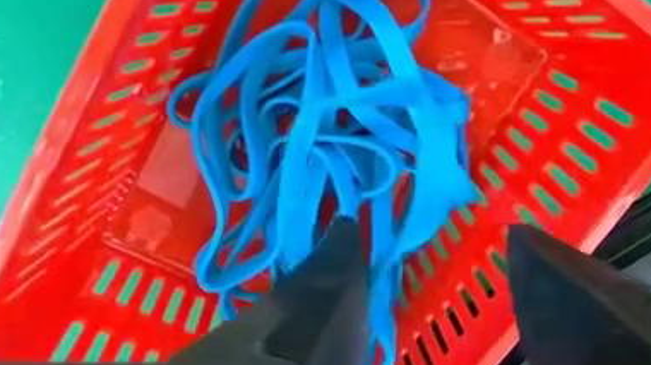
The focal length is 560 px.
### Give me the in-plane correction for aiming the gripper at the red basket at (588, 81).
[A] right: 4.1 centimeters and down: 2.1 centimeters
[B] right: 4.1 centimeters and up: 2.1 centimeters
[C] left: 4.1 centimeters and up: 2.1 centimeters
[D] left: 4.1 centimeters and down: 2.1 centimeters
B

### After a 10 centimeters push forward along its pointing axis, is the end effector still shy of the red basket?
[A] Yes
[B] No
B

